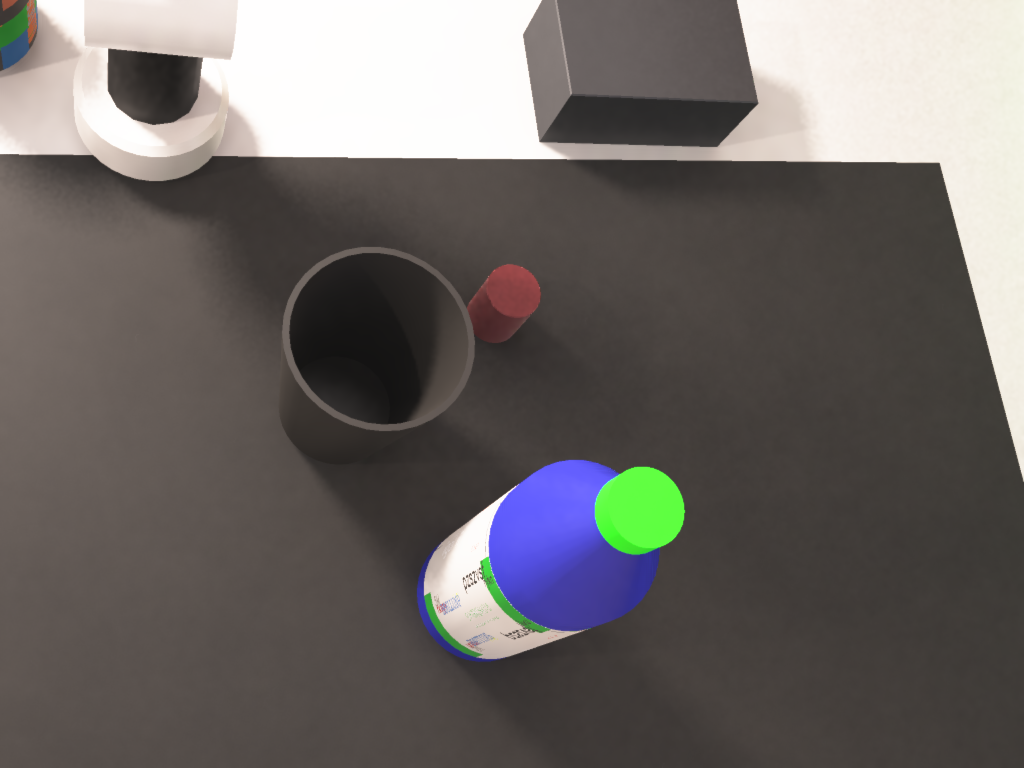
- camera range gap the cylinder seen at (x=504, y=303) over the bottle seen at (x=549, y=559) (millimetres): 172
- the box seen at (x=638, y=71) depth (millimetres): 708
- viewer distance to the cup seen at (x=370, y=352) (millimetres): 646
